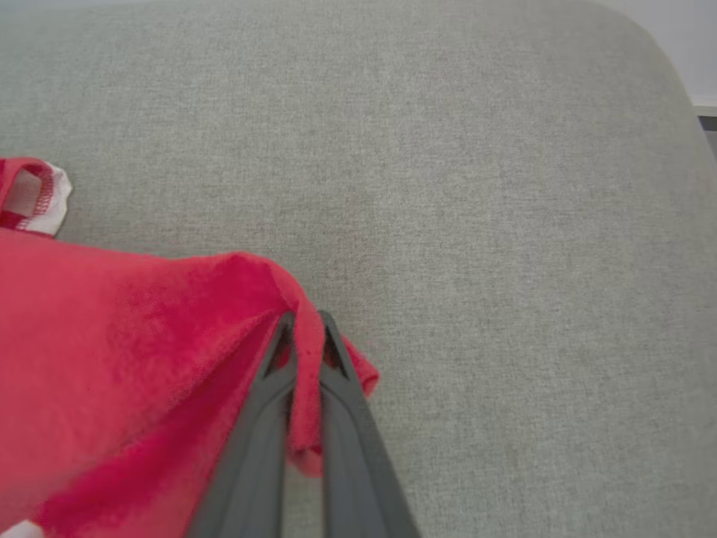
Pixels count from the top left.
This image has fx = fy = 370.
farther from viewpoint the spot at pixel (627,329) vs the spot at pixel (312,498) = the spot at pixel (627,329)
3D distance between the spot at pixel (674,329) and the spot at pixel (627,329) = 2.5 cm
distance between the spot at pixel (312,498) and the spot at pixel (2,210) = 18.0 cm
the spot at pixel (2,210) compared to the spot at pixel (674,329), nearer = the spot at pixel (2,210)
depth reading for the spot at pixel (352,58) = 21.4 cm
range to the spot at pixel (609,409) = 17.0 cm
